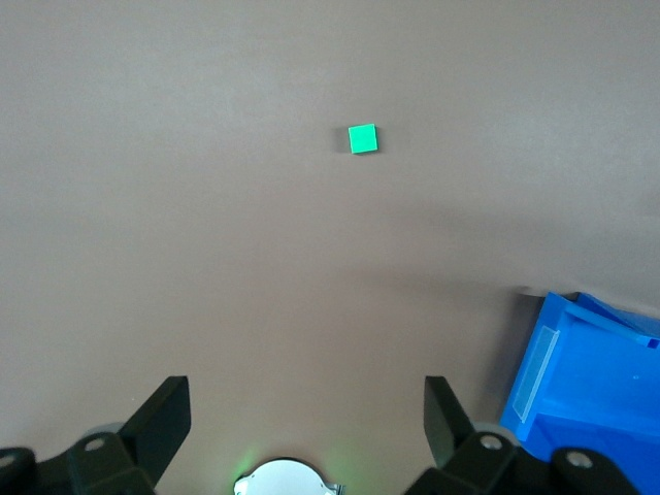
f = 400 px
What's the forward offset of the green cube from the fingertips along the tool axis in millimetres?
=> Roughly 402 mm.
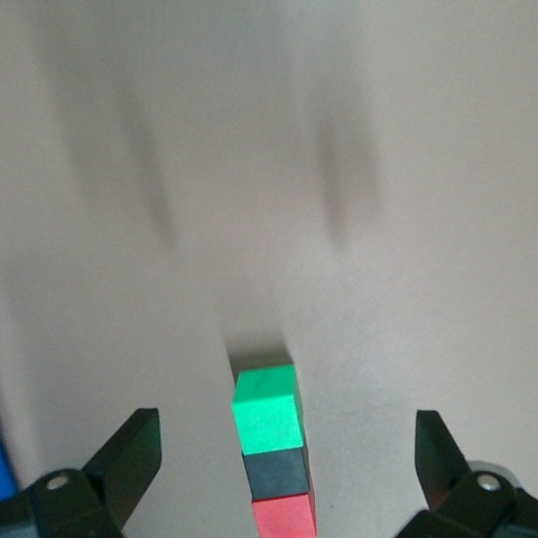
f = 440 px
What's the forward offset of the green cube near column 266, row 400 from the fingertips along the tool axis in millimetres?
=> Roughly 57 mm.
